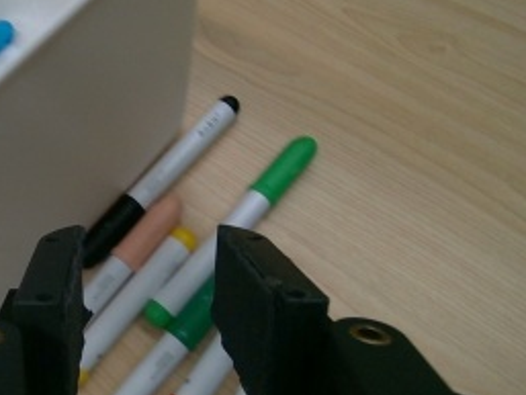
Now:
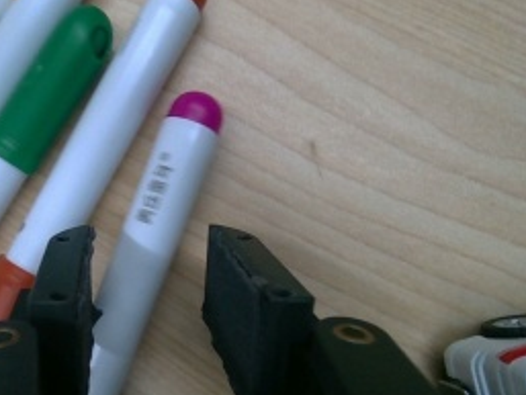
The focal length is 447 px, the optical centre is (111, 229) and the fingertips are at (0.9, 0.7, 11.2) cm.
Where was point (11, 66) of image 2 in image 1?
[187, 290]
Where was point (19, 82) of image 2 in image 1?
[192, 299]
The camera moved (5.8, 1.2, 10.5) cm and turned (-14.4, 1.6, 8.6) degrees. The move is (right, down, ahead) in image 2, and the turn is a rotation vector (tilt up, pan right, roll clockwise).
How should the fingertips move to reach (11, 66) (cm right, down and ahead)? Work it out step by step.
Match in image 1: (187, 290)
Lens distortion: small
Without the rotation = (187, 290) rotated by (14.4, -1.6, -8.6) degrees = (174, 166)
Disparity in x = 174 − 11 = 163 px
Pixels from centre = 174 − 111 = 63 px
Depth = (focal length × move right − pixels from centre × move ahead) / disparity = (447 × 5.8 − 63 × 10.5) / 163 = (2592.6 − 661.5) / 163 = 1931.1 / 163 = 11.8 cm
Right of the camera = (x − centre x) × depth / focal length = (11 − 111) × 11.8 / 447 = -2.6 cm
Down from the camera = (y − centre y) × depth / focal length = (66 − 229) × 11.8 / 447 = -4.3 cm
Offset = (right, down, depth) − fingertips = (-2.6, -4.3, 11.8) − (0.9, 0.7, 11.2) = (-3.5, -5.0, 0.6) cm
If I closed now, would that point be between the fingertips? no
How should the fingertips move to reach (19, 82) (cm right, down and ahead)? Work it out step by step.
Match in image 1: (192, 299)
Lens distortion: small
Without the rotation = (192, 299) rotated by (14.4, -1.6, -8.6) degrees = (180, 174)
Disparity in x = 180 − 19 = 161 px
Pixels from centre = 180 − 111 = 69 px
Depth = (focal length × move right − pixels from centre × move ahead) / disparity = (447 × 5.8 − 69 × 10.5) / 161 = (2592.6 − 724.5) / 161 = 1868.1 / 161 = 11.6 cm
Right of the camera = (x − centre x) × depth / focal length = (19 − 111) × 11.6 / 447 = -2.4 cm
Down from the camera = (y − centre y) × depth / focal length = (82 − 229) × 11.6 / 447 = -3.8 cm
Offset = (right, down, depth) − fingertips = (-2.4, -3.8, 11.6) − (0.9, 0.7, 11.2) = (-3.3, -4.5, 0.4) cm
If I closed now, would that point be between the fingertips? no
